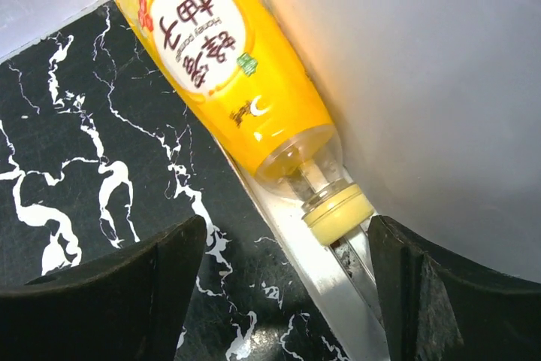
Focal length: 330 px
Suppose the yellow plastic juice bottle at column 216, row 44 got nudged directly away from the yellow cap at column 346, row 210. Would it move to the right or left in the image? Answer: Left.
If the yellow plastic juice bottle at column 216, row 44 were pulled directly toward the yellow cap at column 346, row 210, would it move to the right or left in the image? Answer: Right.
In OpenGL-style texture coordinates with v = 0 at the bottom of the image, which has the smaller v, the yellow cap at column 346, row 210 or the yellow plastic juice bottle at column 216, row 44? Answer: The yellow cap.
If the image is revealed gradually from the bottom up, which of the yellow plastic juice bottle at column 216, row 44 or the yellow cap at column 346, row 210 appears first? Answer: The yellow cap.
